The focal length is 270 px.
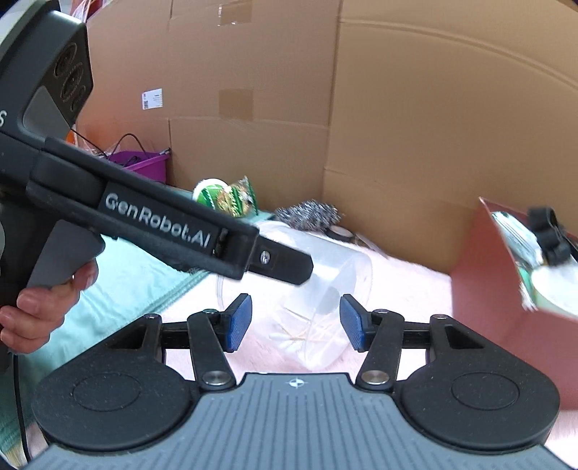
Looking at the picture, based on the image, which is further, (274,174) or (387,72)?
(274,174)

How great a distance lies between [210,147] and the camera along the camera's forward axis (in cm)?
48.1

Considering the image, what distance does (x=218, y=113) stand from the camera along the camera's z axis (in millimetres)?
444

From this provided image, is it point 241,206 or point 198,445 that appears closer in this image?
point 198,445

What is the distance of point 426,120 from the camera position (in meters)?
0.311

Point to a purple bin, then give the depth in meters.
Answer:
(141, 165), 0.462 meters

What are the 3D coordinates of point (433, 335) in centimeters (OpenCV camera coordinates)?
(4.5, 3.2, 7.6)

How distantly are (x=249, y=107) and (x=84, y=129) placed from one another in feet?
2.224

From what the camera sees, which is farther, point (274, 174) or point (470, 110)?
point (274, 174)

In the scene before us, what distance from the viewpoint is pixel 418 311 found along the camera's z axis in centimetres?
25.1

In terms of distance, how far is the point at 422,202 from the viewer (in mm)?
358

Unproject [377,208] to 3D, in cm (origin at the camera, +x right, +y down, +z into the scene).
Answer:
(12.2, -4.1, 39.3)

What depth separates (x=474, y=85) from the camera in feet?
0.840

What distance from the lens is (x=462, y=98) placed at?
0.273 metres

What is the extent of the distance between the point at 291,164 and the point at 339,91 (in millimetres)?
142

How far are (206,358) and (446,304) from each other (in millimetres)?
275

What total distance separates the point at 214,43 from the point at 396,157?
14.68 inches

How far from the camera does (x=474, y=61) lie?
24.1 cm
